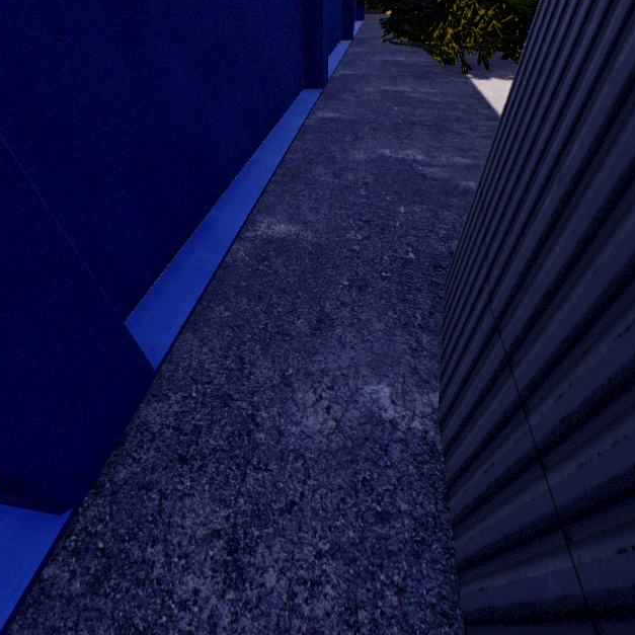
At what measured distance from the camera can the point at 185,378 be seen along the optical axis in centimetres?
240

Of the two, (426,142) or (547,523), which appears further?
(426,142)

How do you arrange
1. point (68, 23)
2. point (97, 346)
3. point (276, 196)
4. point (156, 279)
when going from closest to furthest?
point (97, 346), point (68, 23), point (156, 279), point (276, 196)

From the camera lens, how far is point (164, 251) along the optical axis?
3.20 metres

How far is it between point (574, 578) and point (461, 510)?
0.84 meters

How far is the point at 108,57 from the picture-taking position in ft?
7.65

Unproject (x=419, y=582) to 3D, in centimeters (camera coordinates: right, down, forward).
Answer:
(49, 128, 156)

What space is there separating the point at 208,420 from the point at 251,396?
12.7 inches

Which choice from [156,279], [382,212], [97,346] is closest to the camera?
[97,346]

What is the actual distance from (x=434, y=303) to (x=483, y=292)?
49.7 inches

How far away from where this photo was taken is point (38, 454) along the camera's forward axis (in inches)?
60.5

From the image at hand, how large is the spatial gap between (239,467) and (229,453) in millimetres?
115

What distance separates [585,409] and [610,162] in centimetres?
63

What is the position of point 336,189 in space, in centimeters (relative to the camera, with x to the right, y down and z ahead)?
(27, -178, 453)

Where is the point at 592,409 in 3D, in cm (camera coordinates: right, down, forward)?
(69, 23, 81)

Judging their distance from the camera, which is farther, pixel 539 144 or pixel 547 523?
pixel 539 144

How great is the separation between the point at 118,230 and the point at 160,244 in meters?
0.55

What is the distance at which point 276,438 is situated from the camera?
2.07 meters

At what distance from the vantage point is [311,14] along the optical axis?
761cm

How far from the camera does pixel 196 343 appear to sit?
8.62 feet

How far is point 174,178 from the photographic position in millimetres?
3258

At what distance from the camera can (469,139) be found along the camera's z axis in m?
5.84

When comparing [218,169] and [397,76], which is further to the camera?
[397,76]
